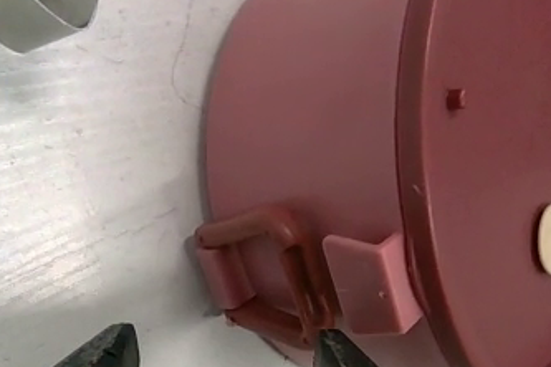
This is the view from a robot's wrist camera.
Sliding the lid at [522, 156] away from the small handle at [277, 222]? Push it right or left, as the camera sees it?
Right
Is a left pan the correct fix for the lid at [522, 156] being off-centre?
No
